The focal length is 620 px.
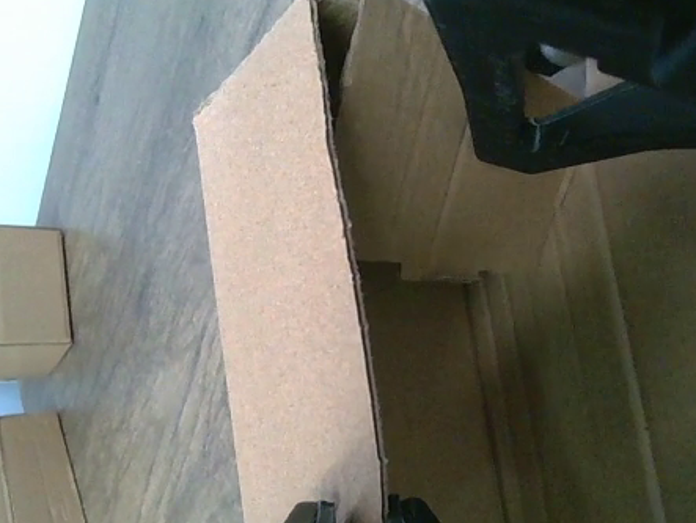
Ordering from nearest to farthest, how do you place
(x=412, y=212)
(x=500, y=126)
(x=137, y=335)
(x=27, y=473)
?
(x=500, y=126) < (x=412, y=212) < (x=137, y=335) < (x=27, y=473)

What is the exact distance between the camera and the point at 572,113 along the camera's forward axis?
11.8 centimetres

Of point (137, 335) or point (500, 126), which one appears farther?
point (137, 335)

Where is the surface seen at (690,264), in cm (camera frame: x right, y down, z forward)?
(8.1, 0.1, 14.4)

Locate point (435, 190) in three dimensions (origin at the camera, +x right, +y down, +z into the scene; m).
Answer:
(0.020, -0.016, 0.139)

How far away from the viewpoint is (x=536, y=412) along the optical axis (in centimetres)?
17.3

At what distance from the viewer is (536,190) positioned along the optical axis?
0.532ft

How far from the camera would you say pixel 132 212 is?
437 mm

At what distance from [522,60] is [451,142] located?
4.1 centimetres

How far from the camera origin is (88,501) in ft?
1.604

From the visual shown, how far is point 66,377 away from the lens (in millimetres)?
552

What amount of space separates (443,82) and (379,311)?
62 mm

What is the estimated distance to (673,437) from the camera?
5.63 inches

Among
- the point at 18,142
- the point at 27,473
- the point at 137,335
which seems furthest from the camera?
the point at 18,142

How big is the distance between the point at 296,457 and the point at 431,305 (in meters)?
0.087

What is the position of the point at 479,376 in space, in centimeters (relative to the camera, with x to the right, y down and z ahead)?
(4.1, 3.5, 18.7)

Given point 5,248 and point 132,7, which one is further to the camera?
point 5,248

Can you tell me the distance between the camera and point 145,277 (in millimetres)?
413

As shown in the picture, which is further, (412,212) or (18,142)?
(18,142)

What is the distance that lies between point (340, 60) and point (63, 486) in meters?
0.515

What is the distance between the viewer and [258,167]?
11.4 cm

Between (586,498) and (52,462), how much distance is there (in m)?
0.497

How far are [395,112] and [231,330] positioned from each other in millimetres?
53
